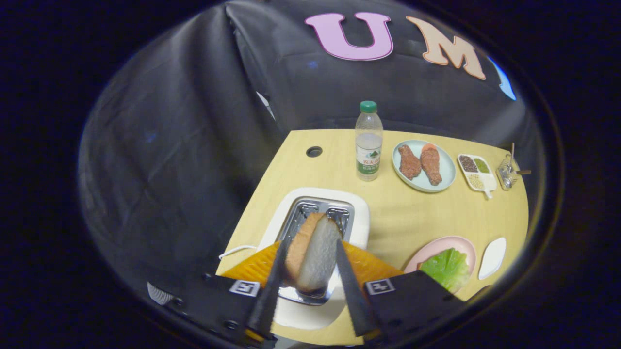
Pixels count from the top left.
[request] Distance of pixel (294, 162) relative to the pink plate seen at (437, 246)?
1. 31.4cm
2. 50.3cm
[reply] 2.
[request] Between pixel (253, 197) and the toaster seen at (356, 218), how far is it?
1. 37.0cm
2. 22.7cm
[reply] 1.
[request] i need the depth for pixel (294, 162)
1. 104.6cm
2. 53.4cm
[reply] 2.
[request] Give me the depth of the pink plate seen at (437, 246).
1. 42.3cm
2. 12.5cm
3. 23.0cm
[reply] 3.
